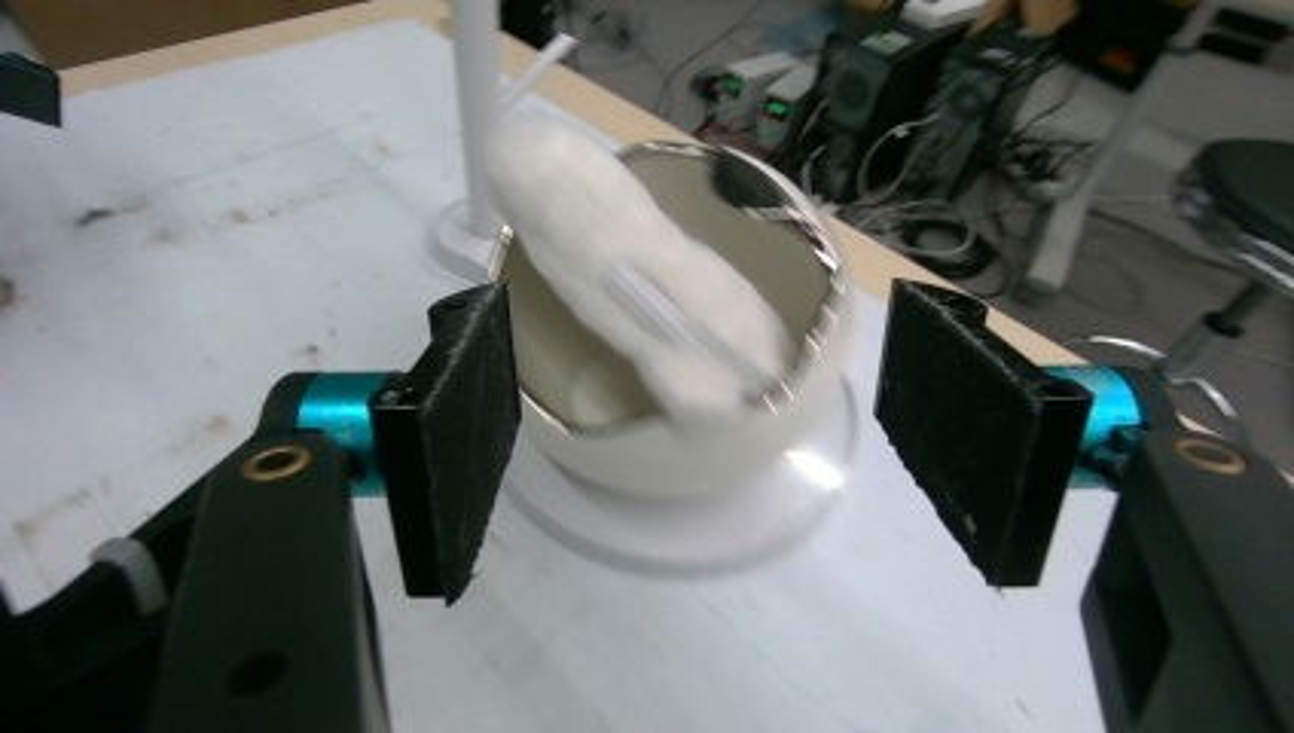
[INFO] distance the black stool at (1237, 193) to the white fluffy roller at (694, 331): 88.2 cm.
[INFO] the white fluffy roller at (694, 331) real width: 3.6 cm.
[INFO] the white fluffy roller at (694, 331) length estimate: 10.6 cm.
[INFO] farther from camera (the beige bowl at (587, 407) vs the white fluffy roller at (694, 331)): The beige bowl.
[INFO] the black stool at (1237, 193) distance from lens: 74.2 cm.
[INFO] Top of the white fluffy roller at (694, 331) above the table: 14.4 cm.
